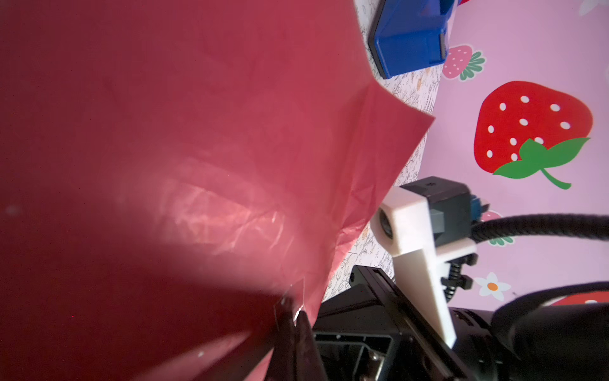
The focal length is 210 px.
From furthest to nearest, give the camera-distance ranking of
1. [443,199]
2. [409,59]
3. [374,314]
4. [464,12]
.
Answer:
[464,12]
[409,59]
[374,314]
[443,199]

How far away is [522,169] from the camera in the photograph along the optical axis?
0.458m

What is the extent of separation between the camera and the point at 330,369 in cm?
14.7

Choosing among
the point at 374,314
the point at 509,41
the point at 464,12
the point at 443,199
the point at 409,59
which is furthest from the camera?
the point at 464,12

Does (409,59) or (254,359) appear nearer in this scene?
(254,359)

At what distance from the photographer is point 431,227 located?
0.115 meters

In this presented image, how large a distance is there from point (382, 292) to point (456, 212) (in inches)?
2.95

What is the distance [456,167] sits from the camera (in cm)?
53.3

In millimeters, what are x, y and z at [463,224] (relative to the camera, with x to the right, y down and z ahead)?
(93, 13, 117)

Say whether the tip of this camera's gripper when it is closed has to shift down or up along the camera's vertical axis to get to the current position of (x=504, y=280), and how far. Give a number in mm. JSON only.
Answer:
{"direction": "down", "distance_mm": 125}

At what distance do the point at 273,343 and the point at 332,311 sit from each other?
0.062 metres

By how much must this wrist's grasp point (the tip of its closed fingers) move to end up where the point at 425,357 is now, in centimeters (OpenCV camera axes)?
(7.4, 3.2, 2.6)

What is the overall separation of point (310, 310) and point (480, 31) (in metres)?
0.678

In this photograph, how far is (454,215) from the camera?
11.5 centimetres

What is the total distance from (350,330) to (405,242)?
0.198ft

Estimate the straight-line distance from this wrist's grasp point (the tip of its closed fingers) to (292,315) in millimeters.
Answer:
7

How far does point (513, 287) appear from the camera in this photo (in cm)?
49.2

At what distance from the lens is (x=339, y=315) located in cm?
14.0

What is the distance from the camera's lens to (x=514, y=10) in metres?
0.438

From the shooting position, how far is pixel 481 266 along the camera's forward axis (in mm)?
525

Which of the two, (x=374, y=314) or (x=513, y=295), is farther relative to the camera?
(x=513, y=295)

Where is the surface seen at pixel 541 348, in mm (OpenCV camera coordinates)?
(144, 81, 124)

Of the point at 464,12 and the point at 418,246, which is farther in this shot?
the point at 464,12

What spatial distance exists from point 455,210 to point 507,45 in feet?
1.912

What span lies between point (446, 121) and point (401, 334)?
57.7 centimetres

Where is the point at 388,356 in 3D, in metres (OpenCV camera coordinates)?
(0.055, 0.086, 0.125)
